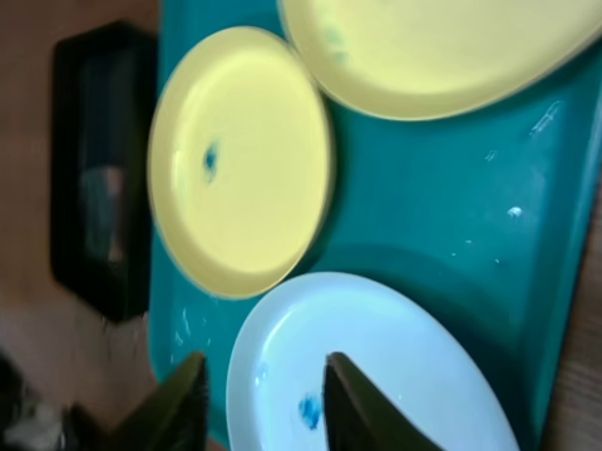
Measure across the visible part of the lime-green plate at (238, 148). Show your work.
Actual size ≈ 18.2 cm
Edge pixels: (240, 28), (240, 297)
Apparent size = 297 − 28 = 269 px
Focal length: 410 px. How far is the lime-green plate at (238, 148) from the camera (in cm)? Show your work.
Depth = focal length × actual size / apparent size = 410 × 18.2 / 269 = 27.7 cm
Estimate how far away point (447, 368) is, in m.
0.20
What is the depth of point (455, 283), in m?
0.20
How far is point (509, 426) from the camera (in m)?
0.19
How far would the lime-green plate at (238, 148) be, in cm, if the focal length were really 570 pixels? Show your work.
Depth = focal length × actual size / apparent size = 570 × 18.2 / 269 = 38.6 cm
